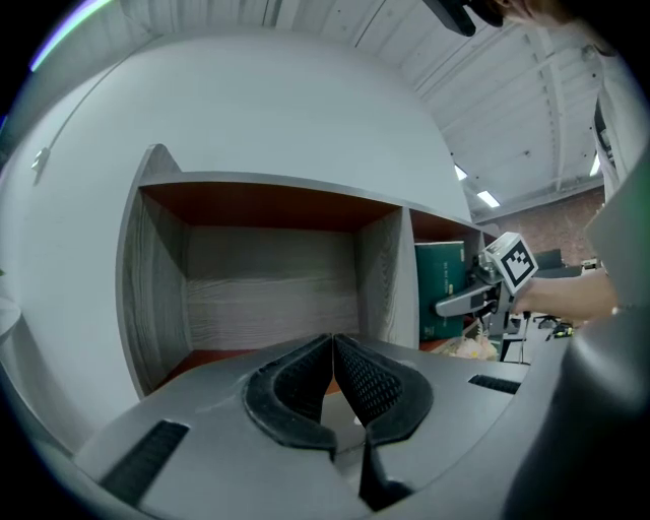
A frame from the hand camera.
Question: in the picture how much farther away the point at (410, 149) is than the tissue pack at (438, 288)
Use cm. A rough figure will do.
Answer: Approx. 23 cm.

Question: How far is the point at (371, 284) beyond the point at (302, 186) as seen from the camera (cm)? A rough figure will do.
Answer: Approx. 11 cm.

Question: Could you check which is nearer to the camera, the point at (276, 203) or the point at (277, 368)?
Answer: The point at (277, 368).

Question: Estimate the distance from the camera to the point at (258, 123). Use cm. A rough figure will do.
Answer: Approx. 26 cm.

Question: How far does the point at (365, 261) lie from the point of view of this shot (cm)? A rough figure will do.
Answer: Approx. 27 cm.

